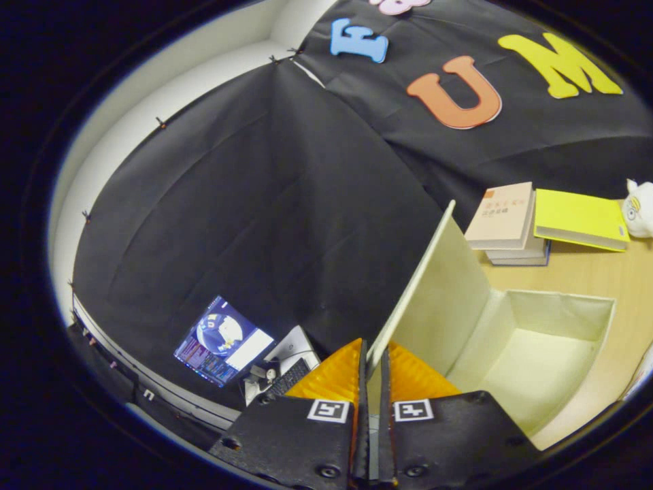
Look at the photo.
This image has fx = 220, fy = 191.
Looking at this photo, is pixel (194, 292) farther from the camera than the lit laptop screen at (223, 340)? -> Yes.
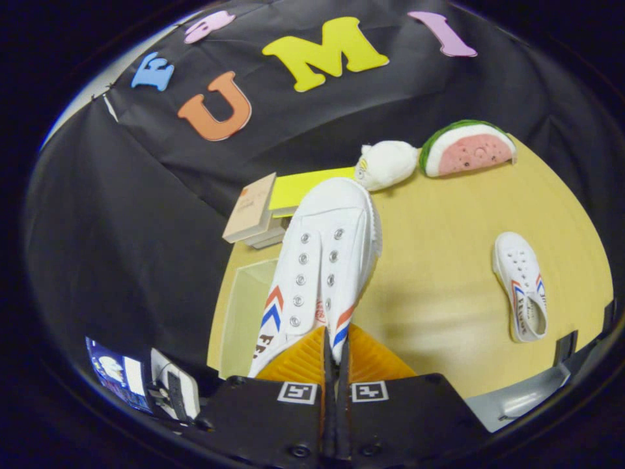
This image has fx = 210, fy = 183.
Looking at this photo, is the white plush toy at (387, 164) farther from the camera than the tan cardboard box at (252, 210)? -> No.
